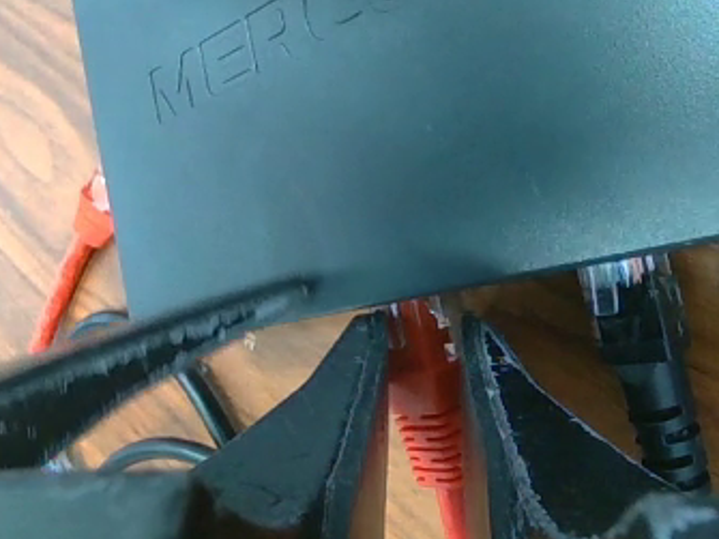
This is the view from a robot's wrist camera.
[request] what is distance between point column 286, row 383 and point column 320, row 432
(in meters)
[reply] 0.105
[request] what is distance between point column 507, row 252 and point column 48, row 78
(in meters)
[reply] 0.187
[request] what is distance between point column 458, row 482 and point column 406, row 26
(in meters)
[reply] 0.076
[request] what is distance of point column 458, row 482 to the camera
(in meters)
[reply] 0.145
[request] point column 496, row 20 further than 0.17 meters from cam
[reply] No.
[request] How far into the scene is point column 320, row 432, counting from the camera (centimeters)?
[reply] 9.3
